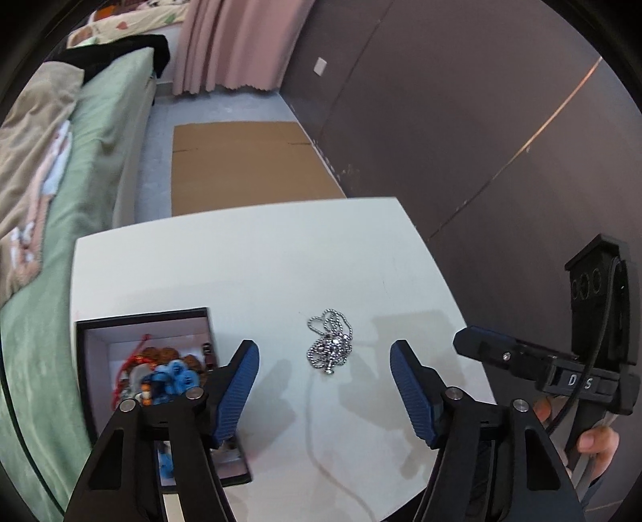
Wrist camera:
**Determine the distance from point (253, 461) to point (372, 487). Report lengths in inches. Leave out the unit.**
4.5

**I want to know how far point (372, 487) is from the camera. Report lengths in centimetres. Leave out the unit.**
16.8

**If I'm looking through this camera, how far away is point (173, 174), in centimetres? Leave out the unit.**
76.7

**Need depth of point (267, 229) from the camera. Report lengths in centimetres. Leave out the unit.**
26.0

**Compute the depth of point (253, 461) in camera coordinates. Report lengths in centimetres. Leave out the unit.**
15.4

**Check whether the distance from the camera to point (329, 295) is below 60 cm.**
yes

